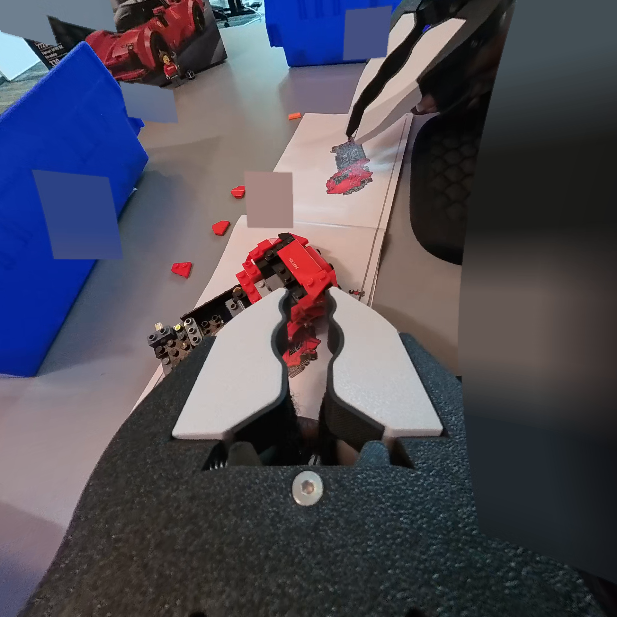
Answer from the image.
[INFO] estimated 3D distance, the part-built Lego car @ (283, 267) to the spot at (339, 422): 114mm
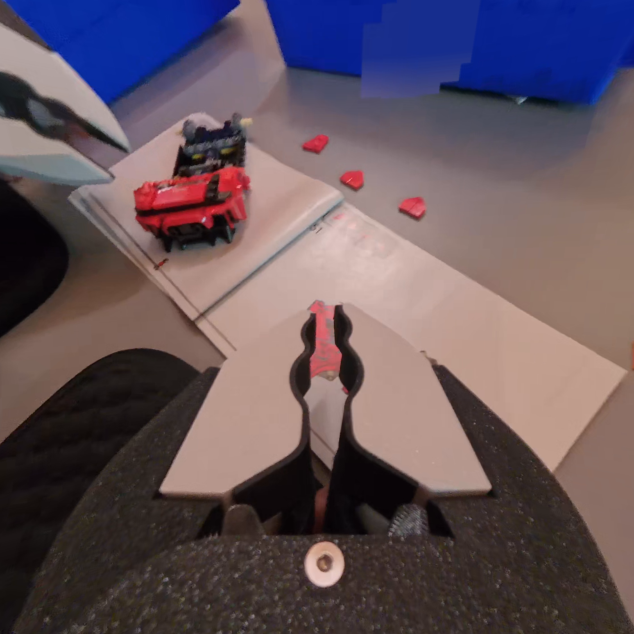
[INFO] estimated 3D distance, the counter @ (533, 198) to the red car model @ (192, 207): 215mm
